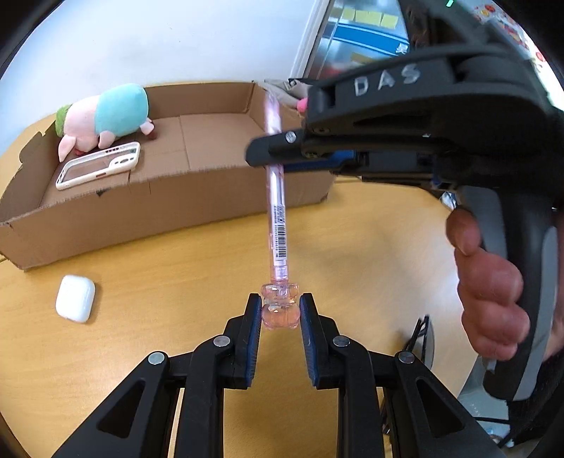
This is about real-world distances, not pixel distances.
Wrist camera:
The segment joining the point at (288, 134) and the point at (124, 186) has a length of 146 mm.
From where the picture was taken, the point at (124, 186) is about 147 mm away.
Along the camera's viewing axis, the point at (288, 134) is 104 mm out.
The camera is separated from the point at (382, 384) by 62 mm.
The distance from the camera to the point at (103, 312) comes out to 143 mm.
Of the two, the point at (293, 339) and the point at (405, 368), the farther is the point at (293, 339).
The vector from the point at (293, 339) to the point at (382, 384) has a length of 128 mm.
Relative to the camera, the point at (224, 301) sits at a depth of 189 mm.
